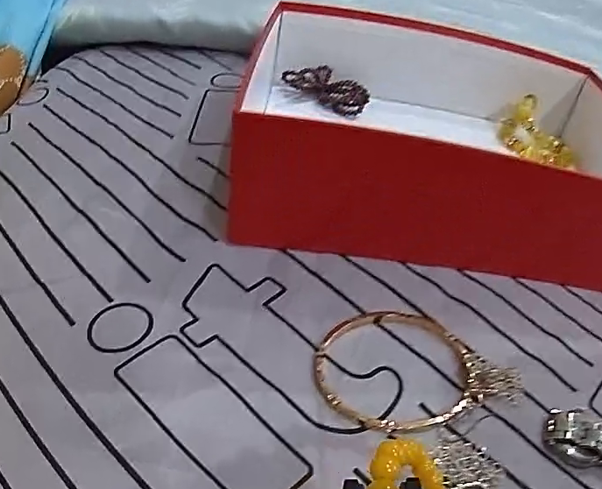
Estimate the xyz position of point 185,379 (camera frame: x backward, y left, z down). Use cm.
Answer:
(-18.5, 4.2, 4.7)

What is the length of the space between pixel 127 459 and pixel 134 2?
0.372 metres

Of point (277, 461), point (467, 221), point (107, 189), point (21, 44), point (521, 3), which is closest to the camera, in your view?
point (277, 461)

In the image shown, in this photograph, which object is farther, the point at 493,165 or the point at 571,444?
the point at 493,165

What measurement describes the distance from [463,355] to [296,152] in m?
0.104

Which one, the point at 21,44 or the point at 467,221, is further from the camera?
the point at 21,44

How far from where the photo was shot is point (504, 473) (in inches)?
6.60

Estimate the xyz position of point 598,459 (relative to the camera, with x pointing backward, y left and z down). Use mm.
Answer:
(-171, -113, 79)

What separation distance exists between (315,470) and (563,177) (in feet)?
0.500

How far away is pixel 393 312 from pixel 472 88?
221mm

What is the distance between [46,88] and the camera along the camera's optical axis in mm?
354

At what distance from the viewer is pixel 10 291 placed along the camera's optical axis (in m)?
0.207

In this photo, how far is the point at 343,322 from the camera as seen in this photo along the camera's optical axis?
0.214 metres

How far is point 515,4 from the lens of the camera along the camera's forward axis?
1.930 ft

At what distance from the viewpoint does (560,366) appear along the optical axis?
0.207 meters

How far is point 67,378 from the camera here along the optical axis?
0.180 m

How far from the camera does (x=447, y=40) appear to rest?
34.6cm

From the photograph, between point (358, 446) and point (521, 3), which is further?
point (521, 3)

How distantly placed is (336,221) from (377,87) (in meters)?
0.178

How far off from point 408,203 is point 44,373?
0.159m

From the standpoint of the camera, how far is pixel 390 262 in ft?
0.797

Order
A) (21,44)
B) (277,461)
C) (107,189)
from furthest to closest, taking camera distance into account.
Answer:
1. (21,44)
2. (107,189)
3. (277,461)

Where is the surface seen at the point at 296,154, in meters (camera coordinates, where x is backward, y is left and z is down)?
(-0.209, 0.002, -0.035)
